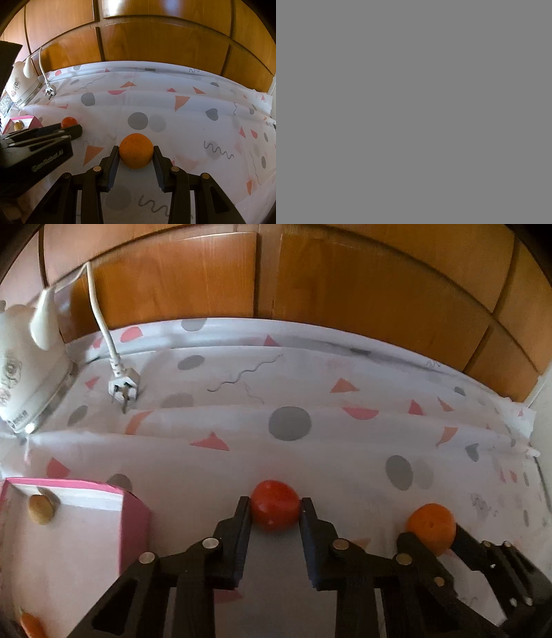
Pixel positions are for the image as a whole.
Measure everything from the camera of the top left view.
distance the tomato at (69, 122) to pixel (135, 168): 115 mm.
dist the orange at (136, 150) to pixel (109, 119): 84 mm.
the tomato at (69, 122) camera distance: 137 mm.
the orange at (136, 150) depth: 98 mm.
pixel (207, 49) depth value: 196 mm.
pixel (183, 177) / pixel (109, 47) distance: 329 mm.
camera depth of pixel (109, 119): 163 mm.
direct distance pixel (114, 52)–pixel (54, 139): 282 mm.
